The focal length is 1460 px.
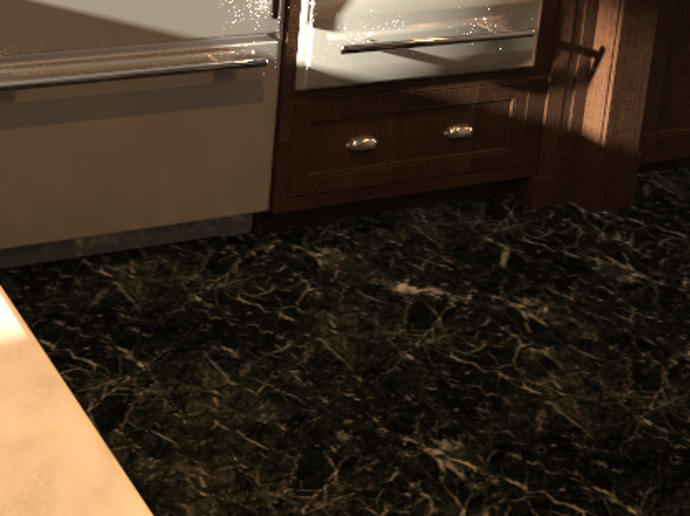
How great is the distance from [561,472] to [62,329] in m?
1.17

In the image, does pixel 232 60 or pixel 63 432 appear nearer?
pixel 63 432

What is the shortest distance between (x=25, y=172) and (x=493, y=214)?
144 centimetres

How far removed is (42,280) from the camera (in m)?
3.67

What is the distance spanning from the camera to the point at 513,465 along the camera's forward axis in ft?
10.4

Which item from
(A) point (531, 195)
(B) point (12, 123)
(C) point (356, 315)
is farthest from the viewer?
(A) point (531, 195)

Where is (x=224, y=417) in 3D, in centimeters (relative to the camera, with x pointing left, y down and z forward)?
(26, 33, 320)

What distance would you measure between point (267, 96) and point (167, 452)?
1.06 metres

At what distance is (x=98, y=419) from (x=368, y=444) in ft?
1.85

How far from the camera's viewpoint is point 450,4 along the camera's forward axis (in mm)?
3895

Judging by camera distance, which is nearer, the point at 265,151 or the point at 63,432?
the point at 63,432

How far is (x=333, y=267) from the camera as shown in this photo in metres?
3.89

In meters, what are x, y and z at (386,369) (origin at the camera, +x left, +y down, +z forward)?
(-0.09, 0.25, 3.45)

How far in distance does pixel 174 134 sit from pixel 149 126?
0.08m

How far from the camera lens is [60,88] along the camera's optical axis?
11.3 feet

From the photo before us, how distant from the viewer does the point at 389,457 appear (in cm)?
314

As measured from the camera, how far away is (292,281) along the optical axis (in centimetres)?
379

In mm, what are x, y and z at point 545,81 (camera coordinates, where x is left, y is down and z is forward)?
(-575, -502, 4208)

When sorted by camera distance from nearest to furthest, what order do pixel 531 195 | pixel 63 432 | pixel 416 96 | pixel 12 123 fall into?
pixel 63 432, pixel 12 123, pixel 416 96, pixel 531 195

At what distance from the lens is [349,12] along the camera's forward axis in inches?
147

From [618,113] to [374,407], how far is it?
1.41 m

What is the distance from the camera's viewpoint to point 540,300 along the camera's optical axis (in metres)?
3.84

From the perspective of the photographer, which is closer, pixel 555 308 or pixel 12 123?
pixel 12 123
